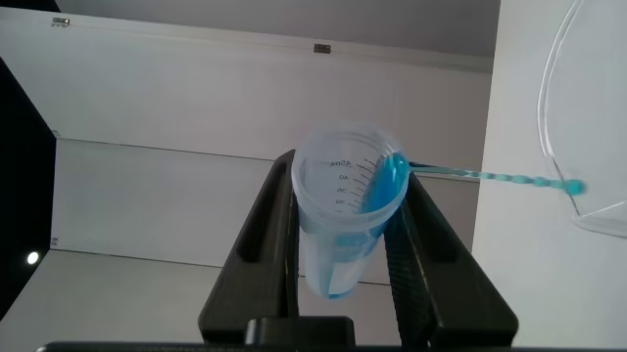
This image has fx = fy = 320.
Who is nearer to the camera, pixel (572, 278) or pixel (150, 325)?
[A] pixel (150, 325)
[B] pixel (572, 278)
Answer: [B] pixel (572, 278)
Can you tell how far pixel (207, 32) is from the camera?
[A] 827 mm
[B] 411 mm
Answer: [A] 827 mm
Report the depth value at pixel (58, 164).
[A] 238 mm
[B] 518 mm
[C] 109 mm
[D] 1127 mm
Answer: [D] 1127 mm
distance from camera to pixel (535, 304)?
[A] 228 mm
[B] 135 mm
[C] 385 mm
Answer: [A] 228 mm
